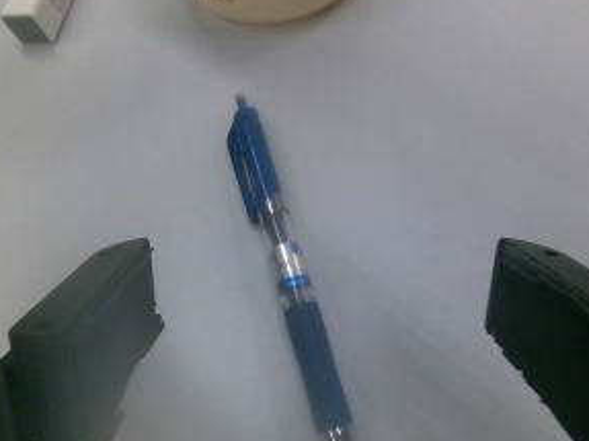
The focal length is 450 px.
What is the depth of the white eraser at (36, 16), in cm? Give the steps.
Actual size ≈ 3.1 cm
Edge pixels: (1, 16), (66, 16)
Apparent size = 66 - 1 = 65 px
Distance = focal length * actual size / apparent size = 450 * 3.1 / 65 = 21.5 cm
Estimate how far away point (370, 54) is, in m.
0.199
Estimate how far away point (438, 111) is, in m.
0.181
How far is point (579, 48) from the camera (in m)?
0.185
